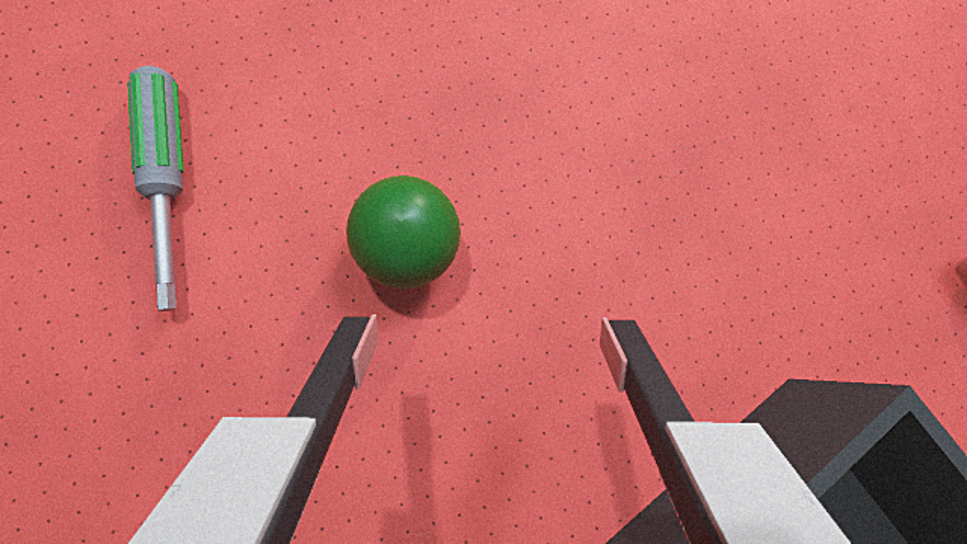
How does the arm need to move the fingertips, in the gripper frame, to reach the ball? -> left: 2.9 cm, up: 1.9 cm and forward: 3.4 cm
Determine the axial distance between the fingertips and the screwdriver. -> 6.4 cm
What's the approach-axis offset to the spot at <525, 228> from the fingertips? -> 8.2 cm
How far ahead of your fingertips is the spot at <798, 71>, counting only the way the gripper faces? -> 13.5 cm
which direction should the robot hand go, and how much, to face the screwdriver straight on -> left: 12.6 cm and up: 3.7 cm
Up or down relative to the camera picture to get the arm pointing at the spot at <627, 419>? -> down
